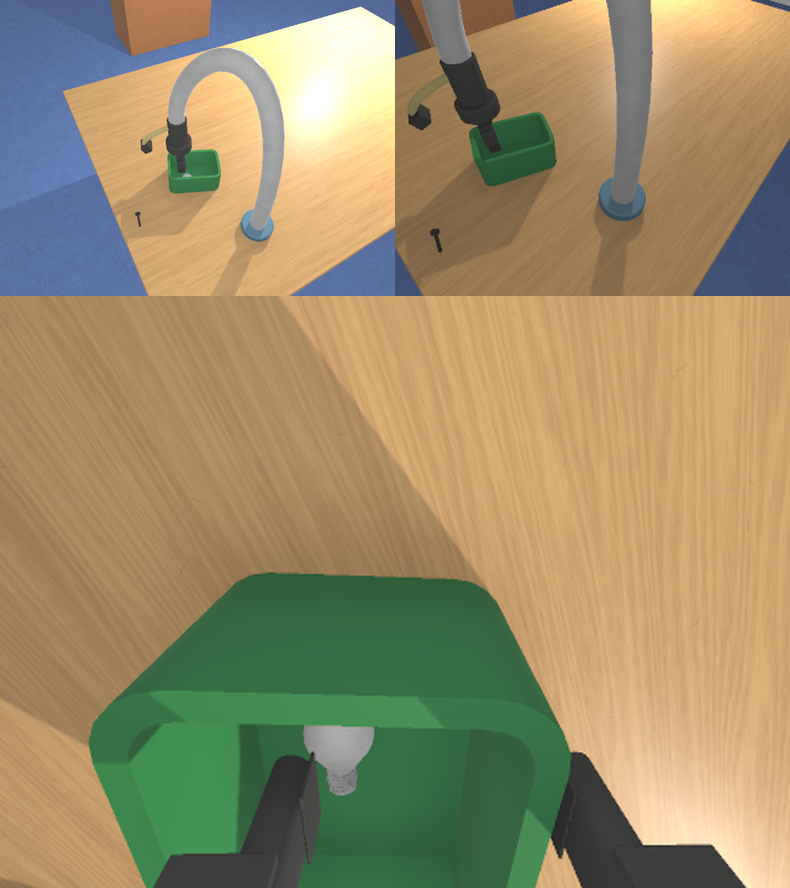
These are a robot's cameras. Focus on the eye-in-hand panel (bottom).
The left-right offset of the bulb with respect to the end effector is 3.0 cm to the left.
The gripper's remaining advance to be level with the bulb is 2.9 cm.
